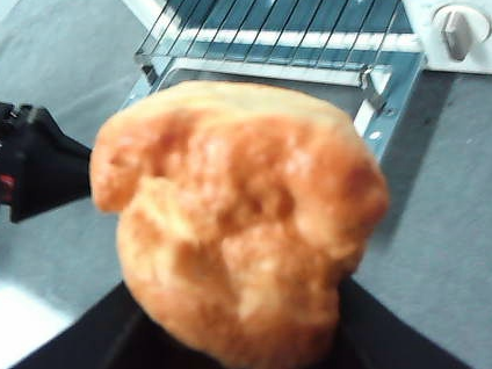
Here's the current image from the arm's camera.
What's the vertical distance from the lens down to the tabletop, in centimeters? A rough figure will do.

approx. 35 cm

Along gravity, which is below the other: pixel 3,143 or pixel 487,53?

pixel 487,53

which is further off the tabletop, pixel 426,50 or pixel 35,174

pixel 35,174

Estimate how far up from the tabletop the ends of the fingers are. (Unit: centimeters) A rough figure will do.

approx. 25 cm

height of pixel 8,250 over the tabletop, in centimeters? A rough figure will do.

approx. 0 cm

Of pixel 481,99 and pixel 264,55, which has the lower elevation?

pixel 481,99

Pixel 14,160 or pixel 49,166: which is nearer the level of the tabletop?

pixel 49,166

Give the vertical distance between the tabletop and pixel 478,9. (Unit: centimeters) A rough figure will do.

approx. 9 cm

